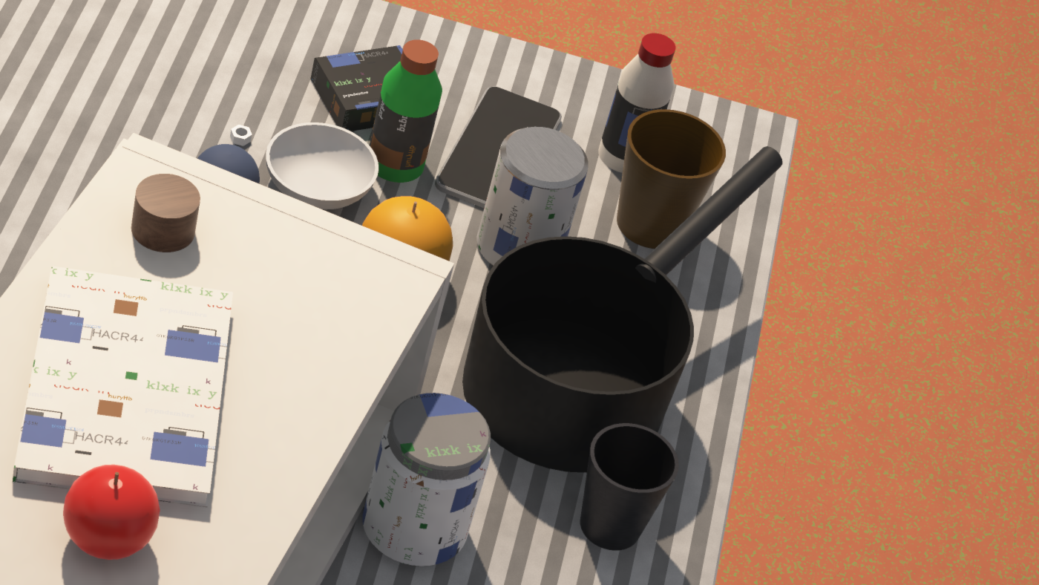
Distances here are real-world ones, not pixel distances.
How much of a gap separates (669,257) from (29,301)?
1.775 ft

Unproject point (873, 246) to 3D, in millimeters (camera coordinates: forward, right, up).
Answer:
(3652, 503, 65)

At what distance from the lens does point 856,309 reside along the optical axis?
355.3 centimetres

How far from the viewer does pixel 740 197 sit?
6.957 ft

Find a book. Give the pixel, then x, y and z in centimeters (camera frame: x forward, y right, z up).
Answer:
(126, 383), at (174.0, -26.6, -6.1)

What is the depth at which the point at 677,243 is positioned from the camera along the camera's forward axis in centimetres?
208.1

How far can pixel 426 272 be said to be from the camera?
6.217 feet

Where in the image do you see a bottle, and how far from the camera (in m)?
(407,113), 2.158 m

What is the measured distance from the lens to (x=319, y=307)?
184.7 centimetres

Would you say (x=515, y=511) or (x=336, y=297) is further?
(x=515, y=511)

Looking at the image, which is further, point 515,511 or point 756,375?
point 756,375

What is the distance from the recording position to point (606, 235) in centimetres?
221.9

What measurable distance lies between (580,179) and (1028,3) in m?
2.212

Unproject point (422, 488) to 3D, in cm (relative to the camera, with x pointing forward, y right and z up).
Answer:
(185.5, -7.0, -14.1)

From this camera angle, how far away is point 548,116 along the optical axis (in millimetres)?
2301

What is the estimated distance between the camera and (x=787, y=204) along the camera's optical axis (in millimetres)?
3678

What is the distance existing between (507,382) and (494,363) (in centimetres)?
1.8

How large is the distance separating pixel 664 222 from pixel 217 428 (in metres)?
0.571

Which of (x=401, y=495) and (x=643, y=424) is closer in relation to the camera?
(x=401, y=495)
